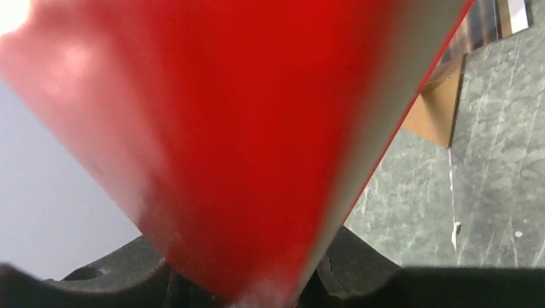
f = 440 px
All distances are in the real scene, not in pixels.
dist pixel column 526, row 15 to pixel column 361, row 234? 401 mm
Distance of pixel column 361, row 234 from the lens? 680 mm
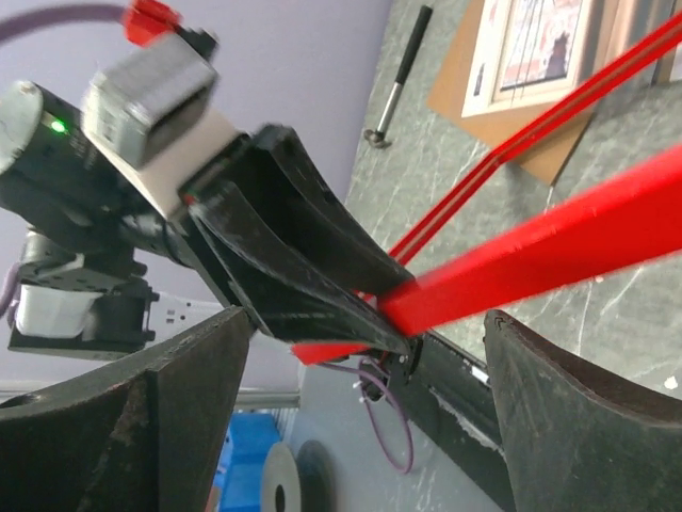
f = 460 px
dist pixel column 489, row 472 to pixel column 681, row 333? 253 mm
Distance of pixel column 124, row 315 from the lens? 523 mm
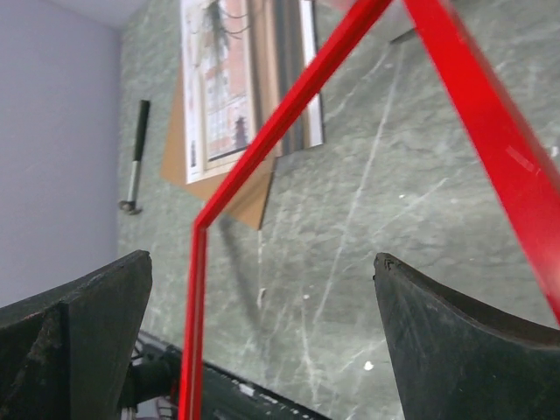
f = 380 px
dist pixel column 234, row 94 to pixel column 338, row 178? 237 mm
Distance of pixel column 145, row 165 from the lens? 788 mm
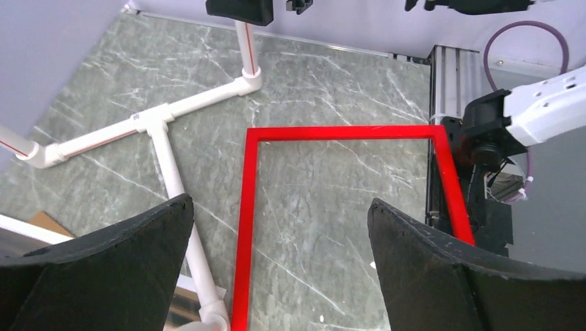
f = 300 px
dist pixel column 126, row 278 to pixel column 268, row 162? 425 mm
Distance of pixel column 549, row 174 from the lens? 506 mm
